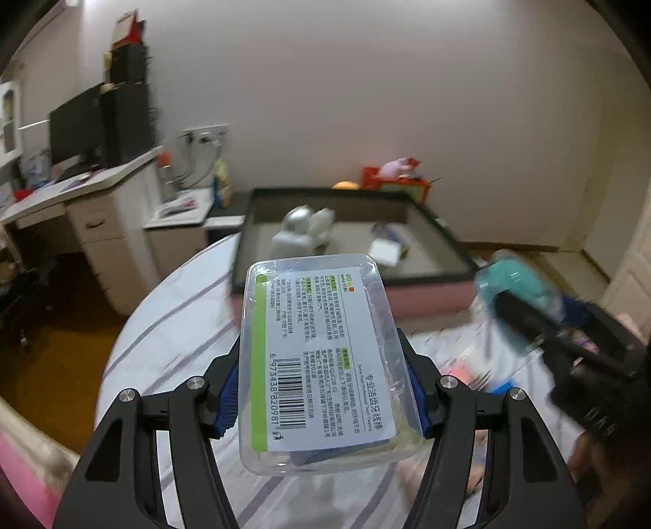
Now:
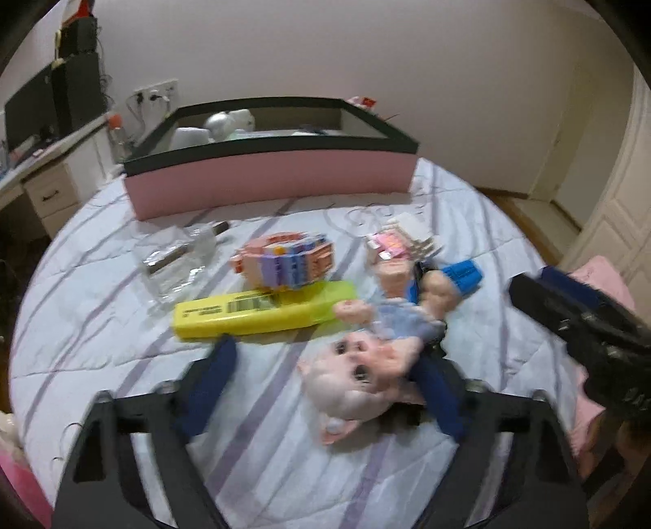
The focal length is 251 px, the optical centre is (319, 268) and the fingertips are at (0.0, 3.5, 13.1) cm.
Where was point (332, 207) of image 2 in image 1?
[414, 334]
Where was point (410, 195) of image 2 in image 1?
[470, 313]
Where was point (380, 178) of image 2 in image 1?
[449, 305]
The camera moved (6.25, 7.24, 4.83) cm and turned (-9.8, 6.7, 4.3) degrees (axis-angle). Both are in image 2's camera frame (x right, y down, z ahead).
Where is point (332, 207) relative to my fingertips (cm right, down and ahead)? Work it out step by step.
Match in image 1: (414, 334)
Lens distortion: too large to triangulate
Estimated depth ≈ 21.4 cm
Right of the camera = (x - centre x) * depth / focal length = (332 - 319) * 21.4 / 251 = 1.1 cm
Down from the camera = (y - centre y) * depth / focal length = (207 - 268) * 21.4 / 251 = -5.2 cm
Offset = (right, down, depth) - fingertips = (1.1, -5.2, 21.4) - (0.0, 3.5, 13.1) = (1.1, -8.7, 8.3) cm
Between the fingers? no
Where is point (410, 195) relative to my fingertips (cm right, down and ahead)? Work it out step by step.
Match in image 1: (470, 313)
Lens distortion: too large to triangulate
Estimated depth ≈ 24.6 cm
Right of the camera ≈ 9.7 cm
Down from the camera ≈ -7.7 cm
Offset = (right, down, depth) - fingertips = (9.7, -7.7, 24.6) - (0.0, 3.5, 13.1) = (9.7, -11.2, 11.5) cm
Between the fingers? no
